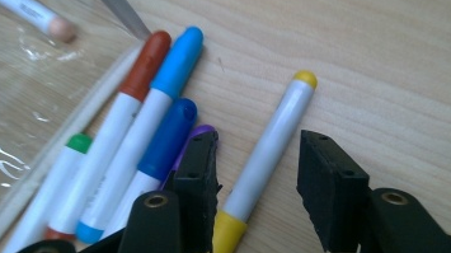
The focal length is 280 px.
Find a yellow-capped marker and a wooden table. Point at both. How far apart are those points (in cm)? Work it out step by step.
Yellow-capped marker: at (271, 139), depth: about 15.0 cm
Wooden table: at (412, 57), depth: about 16.5 cm
Offset in the image plane: about 10.0 cm
Depth offset = 16.5 - 15.0 = 1.5 cm
Total distance = sqrt(offset in the image plane^2 + depth offset^2) = sqrt(10.0^2 + 1.5^2) = 10.1 cm
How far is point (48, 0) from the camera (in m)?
0.20
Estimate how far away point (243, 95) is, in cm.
16.8
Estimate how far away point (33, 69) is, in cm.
18.4
